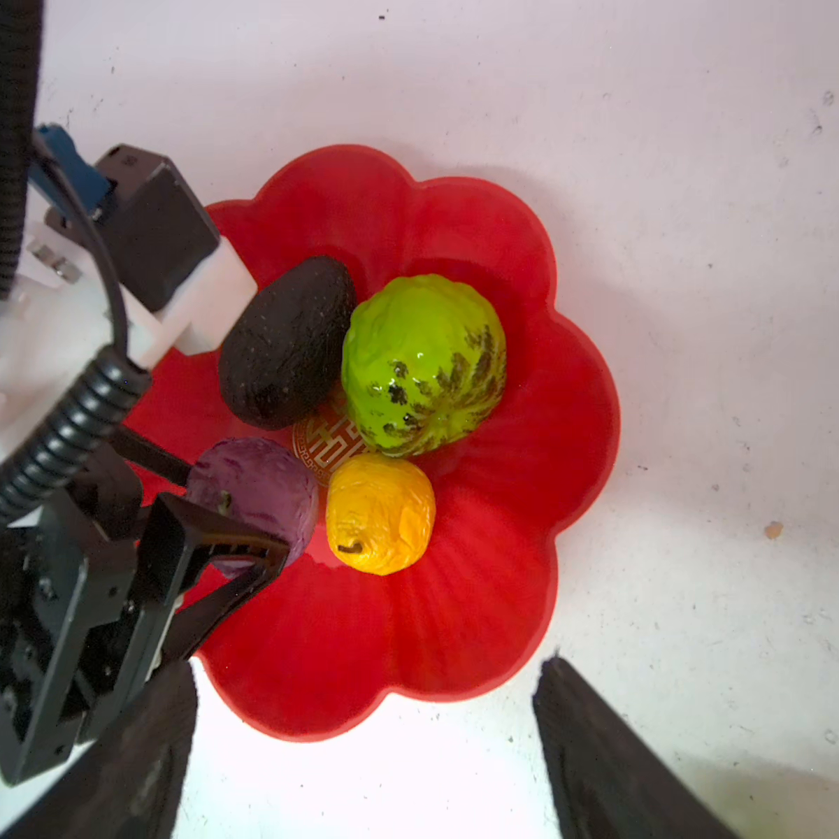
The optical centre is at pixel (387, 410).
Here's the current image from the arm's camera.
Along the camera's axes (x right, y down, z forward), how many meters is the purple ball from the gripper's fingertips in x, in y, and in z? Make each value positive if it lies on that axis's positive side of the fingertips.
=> -0.049, -0.024, 0.108
